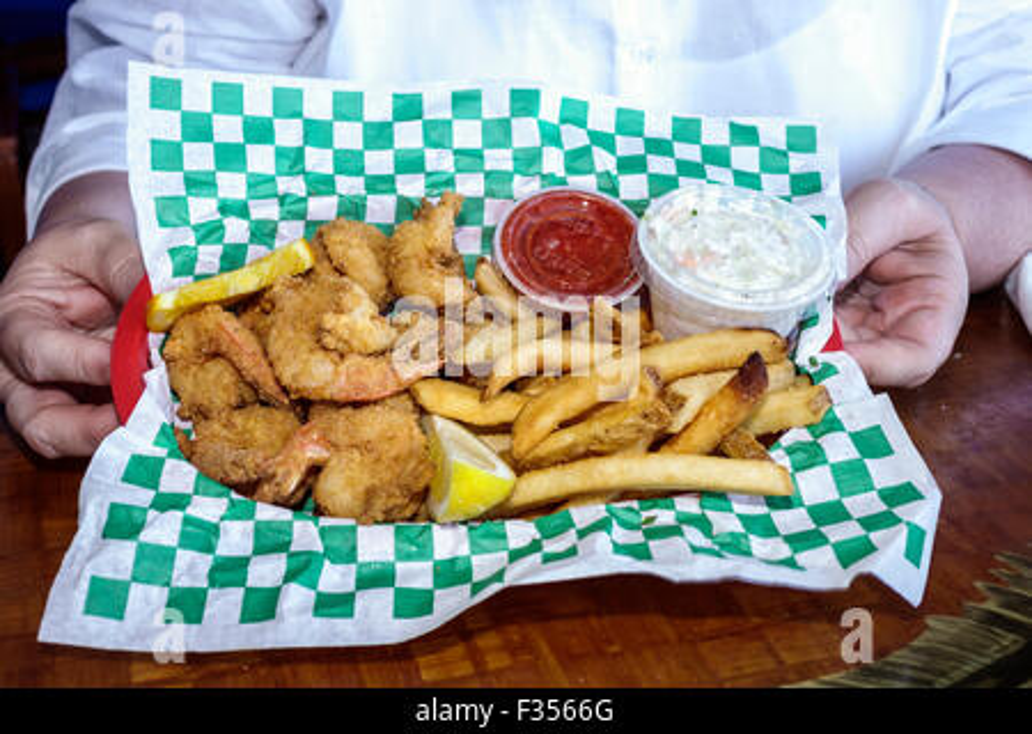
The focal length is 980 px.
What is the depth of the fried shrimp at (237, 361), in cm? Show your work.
Edge pixels: (170, 328), (288, 407)
True span ≈ 5.2 cm
Span in pixels = √((288 − 170)² + (407 − 328)²) = 142 px
Depth = focal length × true span ÷ span in pixels = 980 × 5.2 ÷ 142 = 35.9 cm
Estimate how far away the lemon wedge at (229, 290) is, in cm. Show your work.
Edge pixels: (146, 319), (311, 250)
True span ≈ 6.7 cm
Span in pixels = √((311 − 146)² + (319 − 250)²) = 179 px
Depth = focal length × true span ÷ span in pixels = 980 × 6.7 ÷ 179 = 36.7 cm
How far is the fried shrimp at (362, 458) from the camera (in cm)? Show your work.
Edge pixels: (377, 401), (376, 523)
True span ≈ 4.2 cm
Span in pixels = √((377 − 376)² + (523 − 401)²) = 122 px
Depth = focal length × true span ÷ span in pixels = 980 × 4.2 ÷ 122 = 33.7 cm
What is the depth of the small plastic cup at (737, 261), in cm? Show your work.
Edge pixels: (641, 258), (838, 258)
True span ≈ 7.7 cm
Span in pixels = 838 − 641 = 197 px
Depth = focal length × true span ÷ span in pixels = 980 × 7.7 ÷ 197 = 38.3 cm
